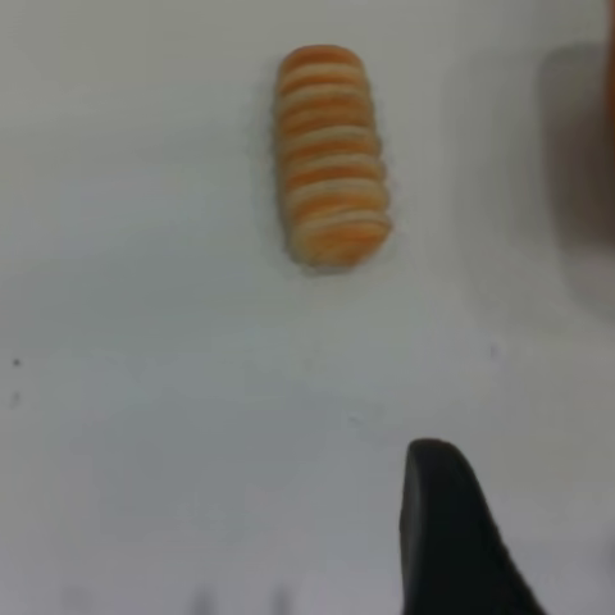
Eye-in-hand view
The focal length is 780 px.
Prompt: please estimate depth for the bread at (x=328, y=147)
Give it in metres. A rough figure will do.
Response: 0.46 m, roughly.

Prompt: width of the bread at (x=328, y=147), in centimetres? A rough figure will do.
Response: 6 cm or so.

